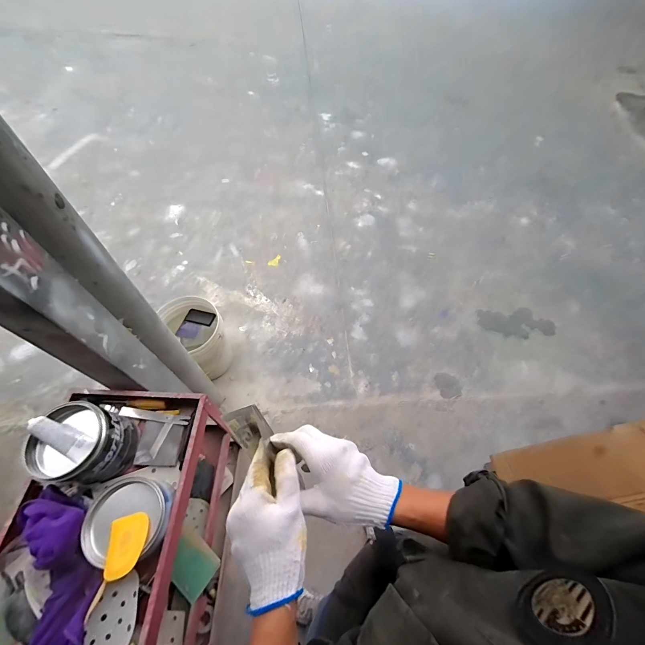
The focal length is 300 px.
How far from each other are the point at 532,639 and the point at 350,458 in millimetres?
204

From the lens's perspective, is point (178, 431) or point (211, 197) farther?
point (211, 197)

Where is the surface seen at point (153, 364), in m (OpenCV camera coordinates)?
(-0.480, 0.119, 0.860)

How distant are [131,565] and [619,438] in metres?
1.245

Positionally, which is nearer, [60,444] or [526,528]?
[526,528]

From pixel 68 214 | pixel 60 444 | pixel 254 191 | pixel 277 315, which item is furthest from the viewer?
pixel 254 191

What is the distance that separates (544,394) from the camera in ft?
4.850

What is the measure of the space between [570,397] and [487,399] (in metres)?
0.394

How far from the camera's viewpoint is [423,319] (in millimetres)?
1737

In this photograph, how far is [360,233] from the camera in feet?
6.765

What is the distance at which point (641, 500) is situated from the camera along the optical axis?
76.5cm

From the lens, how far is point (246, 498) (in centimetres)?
32.1

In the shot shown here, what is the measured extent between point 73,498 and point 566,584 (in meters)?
0.863

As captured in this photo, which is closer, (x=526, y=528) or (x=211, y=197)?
(x=526, y=528)

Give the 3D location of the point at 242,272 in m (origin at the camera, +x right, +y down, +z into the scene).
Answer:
(-0.508, -0.314, 1.915)

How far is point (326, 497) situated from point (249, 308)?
153.0 cm

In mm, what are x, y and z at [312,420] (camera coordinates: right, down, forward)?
(-48, 461, 1419)

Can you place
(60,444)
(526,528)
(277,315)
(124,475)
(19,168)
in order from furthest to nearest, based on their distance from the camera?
(277,315), (124,475), (60,444), (19,168), (526,528)

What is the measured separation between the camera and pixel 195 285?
186.4cm

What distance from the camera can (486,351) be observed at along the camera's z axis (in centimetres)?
167.5

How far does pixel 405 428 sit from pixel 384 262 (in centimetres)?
106.2

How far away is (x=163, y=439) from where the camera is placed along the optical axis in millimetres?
756

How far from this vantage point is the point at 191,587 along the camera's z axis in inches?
31.89
